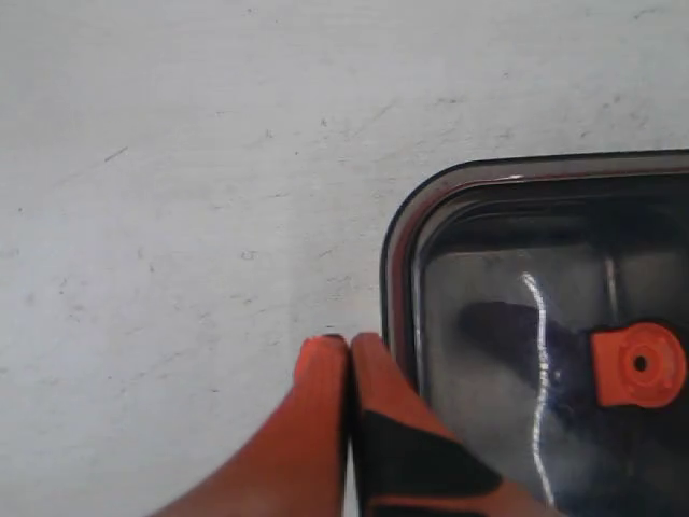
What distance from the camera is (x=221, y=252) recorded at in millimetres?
252

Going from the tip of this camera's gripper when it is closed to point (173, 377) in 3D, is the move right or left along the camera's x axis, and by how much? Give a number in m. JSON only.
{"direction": "left", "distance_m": 0.079}

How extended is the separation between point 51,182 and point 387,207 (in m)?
0.158

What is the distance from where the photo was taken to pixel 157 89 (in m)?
0.258

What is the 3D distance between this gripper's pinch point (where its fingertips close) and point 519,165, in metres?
0.114

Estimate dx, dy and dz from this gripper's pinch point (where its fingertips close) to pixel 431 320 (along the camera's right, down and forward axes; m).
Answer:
(0.041, 0.010, 0.139)

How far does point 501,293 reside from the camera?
0.264 metres

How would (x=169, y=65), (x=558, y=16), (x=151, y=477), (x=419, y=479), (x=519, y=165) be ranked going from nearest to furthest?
(x=419, y=479) → (x=519, y=165) → (x=151, y=477) → (x=169, y=65) → (x=558, y=16)

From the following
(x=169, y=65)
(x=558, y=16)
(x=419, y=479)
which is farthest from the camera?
(x=558, y=16)

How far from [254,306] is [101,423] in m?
0.083

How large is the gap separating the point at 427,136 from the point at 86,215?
16.9 centimetres

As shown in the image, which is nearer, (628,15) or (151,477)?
(151,477)

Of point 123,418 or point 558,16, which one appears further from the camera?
point 558,16

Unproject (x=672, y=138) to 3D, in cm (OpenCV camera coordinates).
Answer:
(17.4, -5.1, 28.4)

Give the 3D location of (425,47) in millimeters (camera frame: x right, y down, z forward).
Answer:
(43, -96, 275)

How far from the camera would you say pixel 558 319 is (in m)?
0.265

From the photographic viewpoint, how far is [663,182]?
19.9 cm

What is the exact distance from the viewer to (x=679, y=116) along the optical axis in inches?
11.24

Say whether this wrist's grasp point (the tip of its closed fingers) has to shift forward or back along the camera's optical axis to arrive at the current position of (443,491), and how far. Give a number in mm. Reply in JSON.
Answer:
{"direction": "back", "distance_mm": 57}

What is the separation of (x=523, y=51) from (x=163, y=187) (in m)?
0.197

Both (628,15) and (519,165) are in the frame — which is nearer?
(519,165)

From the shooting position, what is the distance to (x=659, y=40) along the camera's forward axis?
28.9 cm

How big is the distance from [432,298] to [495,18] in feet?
0.495

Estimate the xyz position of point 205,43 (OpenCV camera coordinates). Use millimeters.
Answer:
(-68, -94, 263)

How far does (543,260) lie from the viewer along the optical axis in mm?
267

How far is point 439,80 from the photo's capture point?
274 millimetres

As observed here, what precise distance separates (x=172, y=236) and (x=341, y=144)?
3.66 inches
